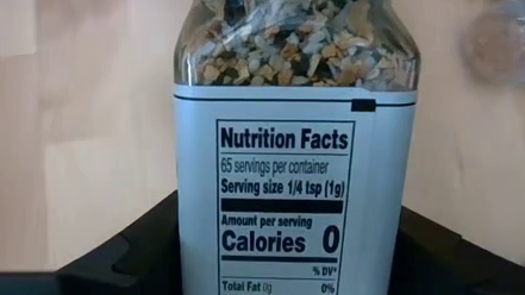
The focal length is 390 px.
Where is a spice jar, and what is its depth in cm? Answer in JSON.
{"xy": [298, 60], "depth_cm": 6.2}
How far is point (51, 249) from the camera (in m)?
0.174
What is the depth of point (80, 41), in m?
0.196
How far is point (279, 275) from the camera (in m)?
0.073
